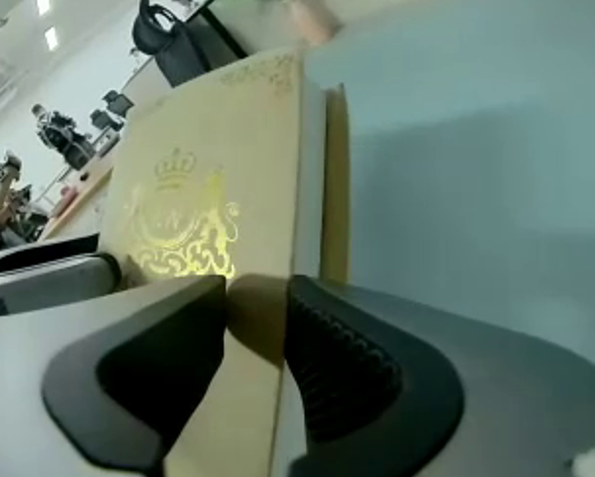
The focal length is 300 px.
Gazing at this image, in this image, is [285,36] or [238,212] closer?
[238,212]

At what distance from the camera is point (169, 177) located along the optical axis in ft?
0.438

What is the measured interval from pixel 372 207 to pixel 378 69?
244 millimetres

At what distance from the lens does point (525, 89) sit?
222 millimetres

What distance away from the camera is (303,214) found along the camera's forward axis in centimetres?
11.6

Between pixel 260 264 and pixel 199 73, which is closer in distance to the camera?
pixel 260 264

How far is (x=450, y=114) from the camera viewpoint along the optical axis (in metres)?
0.267

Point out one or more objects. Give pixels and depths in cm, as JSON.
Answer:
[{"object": "tan book", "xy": [201, 214], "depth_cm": 12.6}]

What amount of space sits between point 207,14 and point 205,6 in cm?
2.8

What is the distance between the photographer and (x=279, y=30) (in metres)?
0.646

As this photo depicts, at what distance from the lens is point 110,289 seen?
0.485 feet

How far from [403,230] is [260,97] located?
6.82 inches

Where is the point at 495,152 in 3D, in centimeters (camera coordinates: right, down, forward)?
(16.8, -6.1, 22.2)

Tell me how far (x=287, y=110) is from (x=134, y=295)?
0.089 meters

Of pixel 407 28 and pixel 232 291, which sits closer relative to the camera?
pixel 232 291

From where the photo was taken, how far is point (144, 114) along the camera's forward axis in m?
0.146

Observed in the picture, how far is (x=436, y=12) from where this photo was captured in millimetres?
361

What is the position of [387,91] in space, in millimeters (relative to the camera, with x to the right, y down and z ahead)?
(122, -181, 342)
